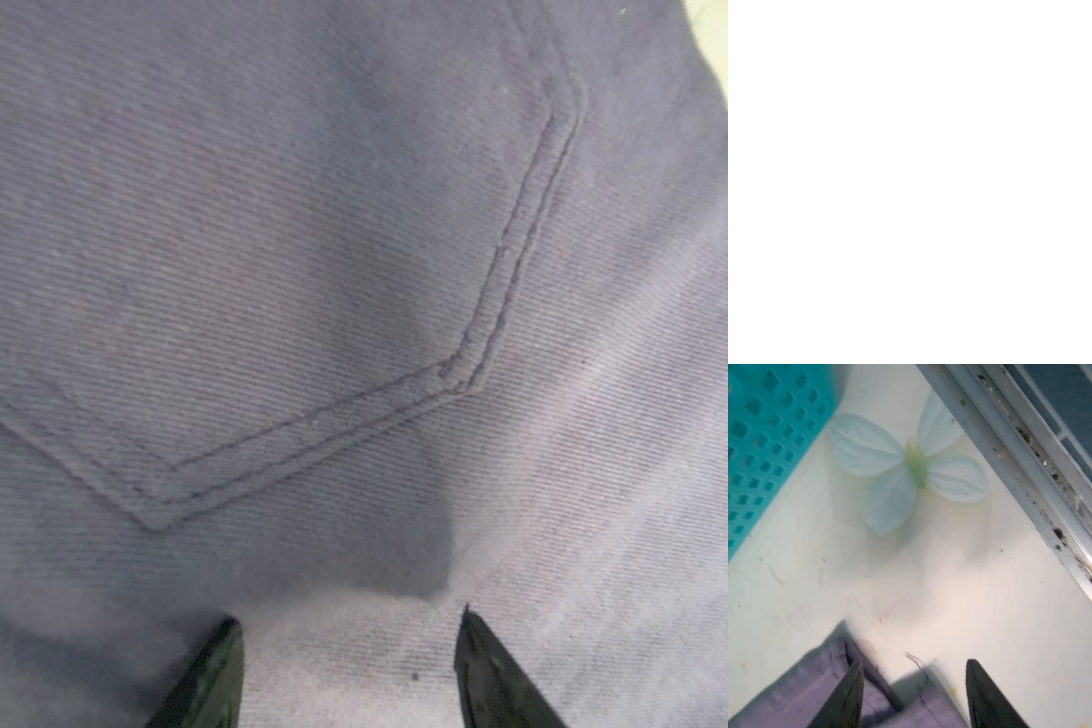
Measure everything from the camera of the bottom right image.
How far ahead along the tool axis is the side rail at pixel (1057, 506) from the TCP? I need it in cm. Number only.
10.2

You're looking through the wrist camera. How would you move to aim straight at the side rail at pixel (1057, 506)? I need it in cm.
right: 12.0; up: 4.4

